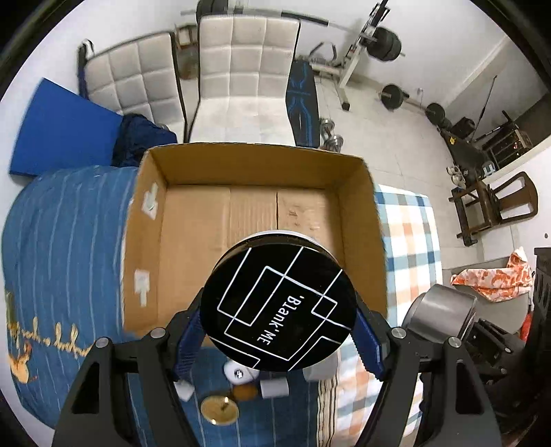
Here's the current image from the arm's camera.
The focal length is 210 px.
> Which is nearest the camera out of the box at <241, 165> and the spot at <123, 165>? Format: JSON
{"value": "box at <241, 165>"}
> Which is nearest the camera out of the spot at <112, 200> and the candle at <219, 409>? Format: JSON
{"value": "candle at <219, 409>"}
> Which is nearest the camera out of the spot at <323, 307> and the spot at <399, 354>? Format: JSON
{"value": "spot at <399, 354>"}
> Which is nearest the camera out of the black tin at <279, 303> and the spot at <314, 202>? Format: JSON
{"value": "black tin at <279, 303>"}
